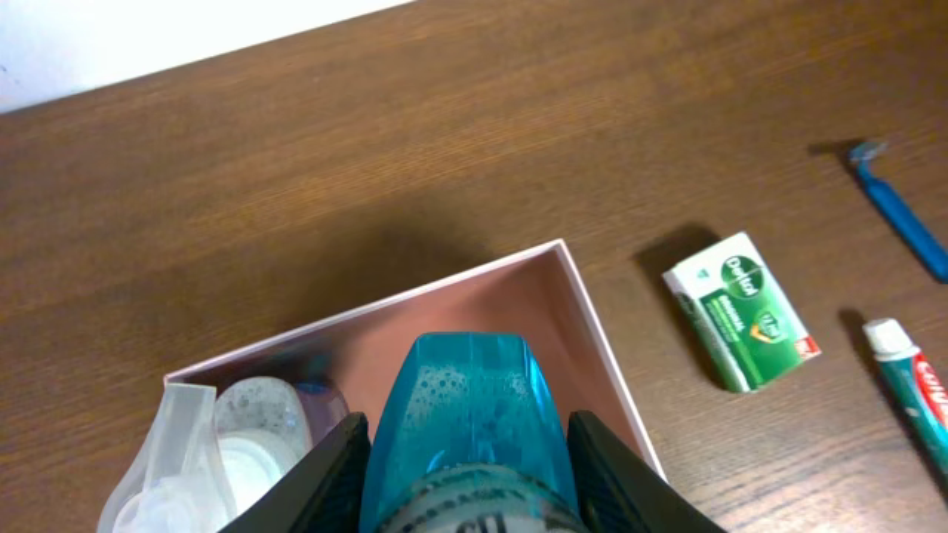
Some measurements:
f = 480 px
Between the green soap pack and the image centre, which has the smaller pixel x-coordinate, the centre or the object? the centre
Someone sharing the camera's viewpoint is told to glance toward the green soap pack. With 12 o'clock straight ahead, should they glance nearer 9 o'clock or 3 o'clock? 3 o'clock
